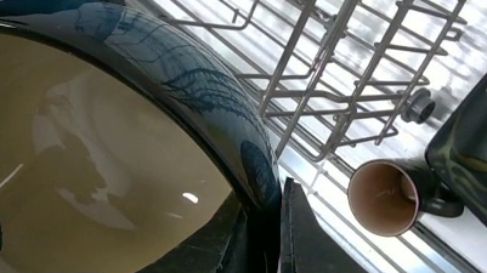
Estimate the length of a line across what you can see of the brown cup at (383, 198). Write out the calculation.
Real size ≈ 8.2 cm
Edge pixels: (351, 208), (439, 181)
Size in the image = √((439 - 351)² + (208 - 181)²) = 92 px
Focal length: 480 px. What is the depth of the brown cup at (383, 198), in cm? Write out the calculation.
Distance = focal length · real size / size in the image = 480 · 8.2 / 92 = 42.8 cm
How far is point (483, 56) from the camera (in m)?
0.425
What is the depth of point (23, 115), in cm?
16.6
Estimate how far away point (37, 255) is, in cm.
17.6
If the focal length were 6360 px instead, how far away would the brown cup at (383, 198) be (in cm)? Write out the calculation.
Distance = focal length · real size / size in the image = 6360 · 8.2 / 92 = 566.9 cm
